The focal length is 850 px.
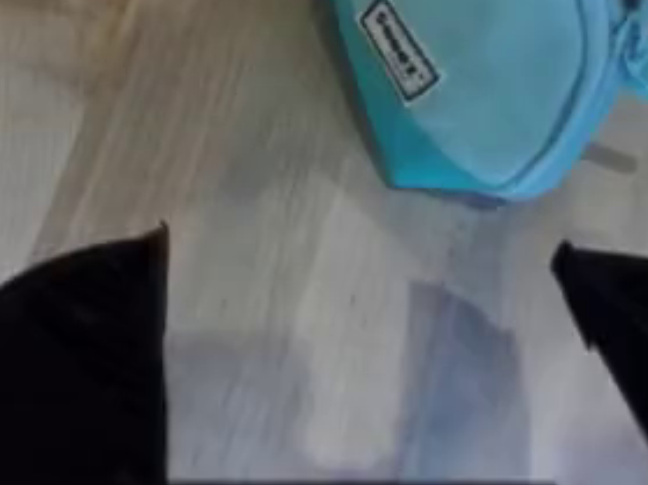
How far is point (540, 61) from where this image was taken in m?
0.253

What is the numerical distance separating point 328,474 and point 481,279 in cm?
8.8

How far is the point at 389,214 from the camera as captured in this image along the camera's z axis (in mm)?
311

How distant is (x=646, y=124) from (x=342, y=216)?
126 millimetres

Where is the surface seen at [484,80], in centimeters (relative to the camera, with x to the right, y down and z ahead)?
(4.7, -4.9, 26.5)

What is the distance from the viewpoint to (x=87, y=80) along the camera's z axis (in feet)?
0.946

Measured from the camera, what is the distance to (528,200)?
0.327 m

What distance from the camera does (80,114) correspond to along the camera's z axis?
28.6 centimetres

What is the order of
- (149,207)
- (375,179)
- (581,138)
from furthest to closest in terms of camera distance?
(375,179), (149,207), (581,138)

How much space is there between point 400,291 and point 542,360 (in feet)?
0.182

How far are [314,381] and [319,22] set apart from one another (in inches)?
5.16

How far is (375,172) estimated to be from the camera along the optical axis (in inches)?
12.30

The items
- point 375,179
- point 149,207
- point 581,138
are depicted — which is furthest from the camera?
point 375,179

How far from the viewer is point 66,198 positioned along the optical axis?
28.0cm

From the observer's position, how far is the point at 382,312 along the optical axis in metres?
0.305

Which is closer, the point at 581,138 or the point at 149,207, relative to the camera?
the point at 581,138

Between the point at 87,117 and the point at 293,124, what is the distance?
0.244ft

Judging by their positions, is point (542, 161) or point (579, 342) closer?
point (542, 161)

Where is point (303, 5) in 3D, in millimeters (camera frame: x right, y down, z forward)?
(-8, -88, 314)

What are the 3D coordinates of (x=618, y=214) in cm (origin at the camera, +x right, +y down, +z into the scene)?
(10.7, -1.1, 33.6)

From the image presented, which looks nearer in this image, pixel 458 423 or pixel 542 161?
pixel 542 161

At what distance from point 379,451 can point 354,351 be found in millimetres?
34

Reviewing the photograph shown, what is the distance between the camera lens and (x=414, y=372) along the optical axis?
30.5 cm
